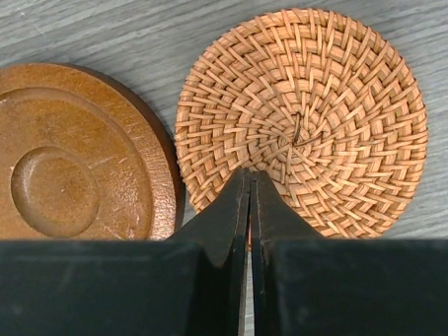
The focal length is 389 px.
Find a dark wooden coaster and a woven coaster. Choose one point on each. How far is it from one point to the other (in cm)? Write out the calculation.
Dark wooden coaster: pixel (48, 159), depth ≈ 16.0 cm
Woven coaster: pixel (316, 114), depth ≈ 14.1 cm
Gap across the image ≈ 10.9 cm
Depth gap = 16.0 − 14.1 = 1.9 cm
Distance = √(gap across the image² + depth gap²) = √(10.9² + 1.9²) = 11.1 cm
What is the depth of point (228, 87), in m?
0.144
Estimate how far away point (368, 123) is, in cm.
14.0
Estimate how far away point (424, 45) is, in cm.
14.2
